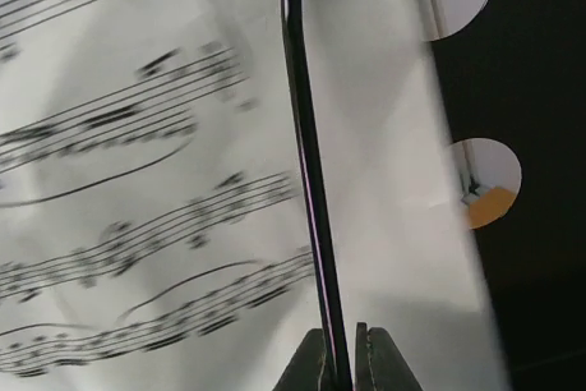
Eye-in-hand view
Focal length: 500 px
Measured along the approach axis, the fingertips are short of the sheet music at (127, 290) by 0.015 m.
Measured against the claw, the sheet music at (127, 290) lies left.
In the tool frame, the up-or-down offset from the tool line to the sheet music at (127, 290) is 0.002 m up.
